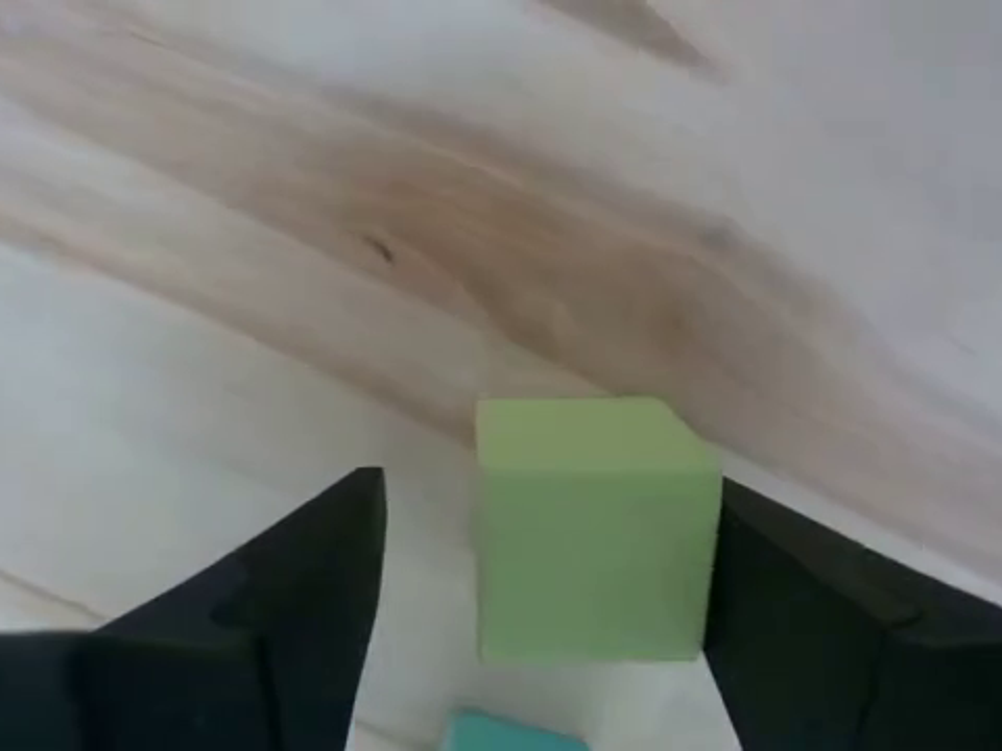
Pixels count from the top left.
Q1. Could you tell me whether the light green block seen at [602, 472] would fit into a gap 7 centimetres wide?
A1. Yep

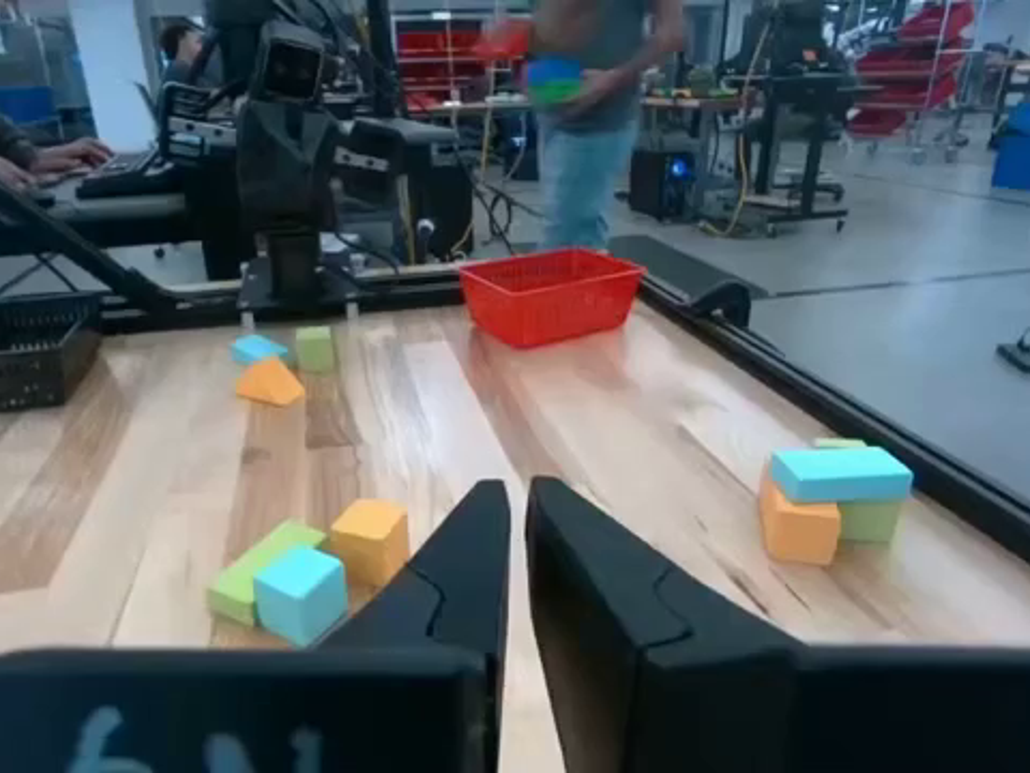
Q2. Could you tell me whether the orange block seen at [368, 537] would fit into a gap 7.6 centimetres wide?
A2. Yep

